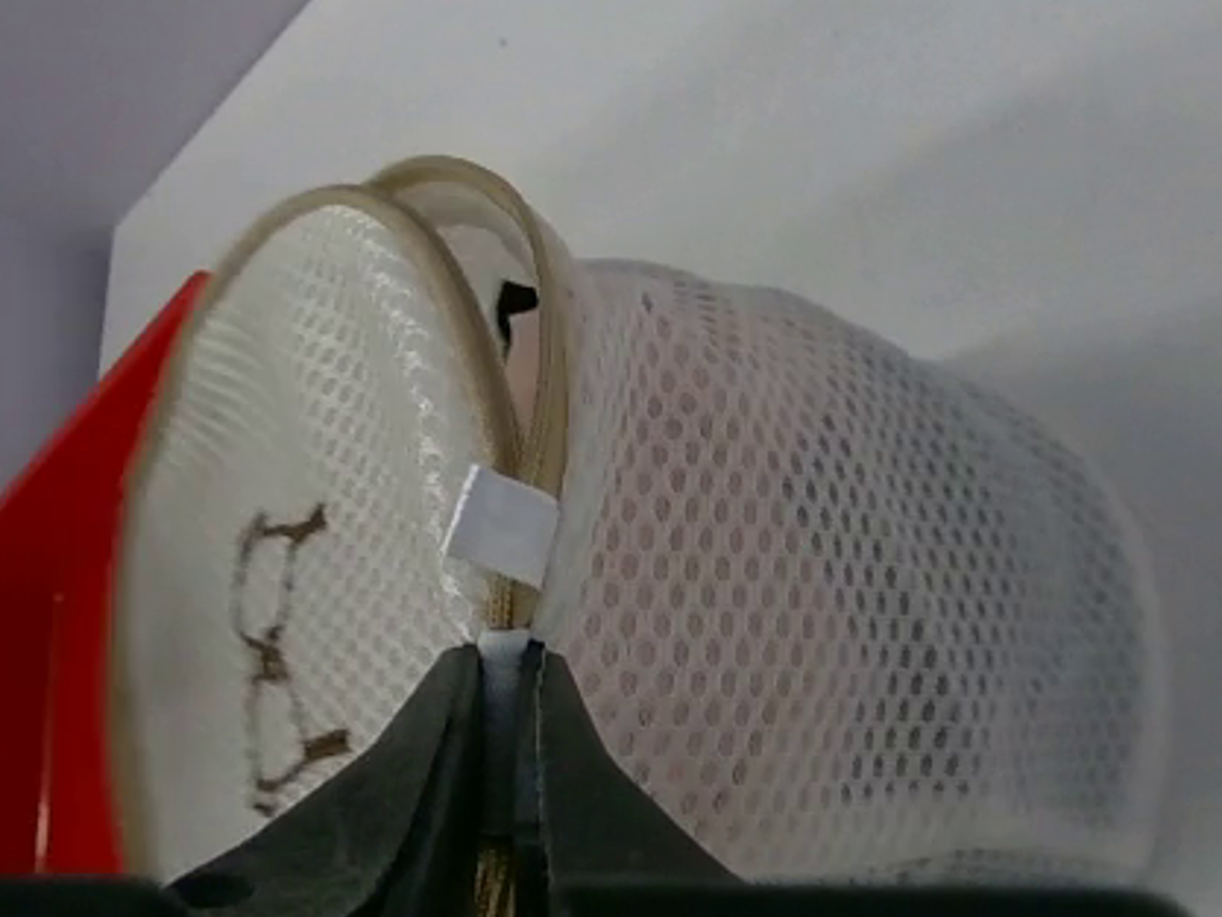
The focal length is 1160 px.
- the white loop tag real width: 1.3 cm
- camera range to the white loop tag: 14.2 cm
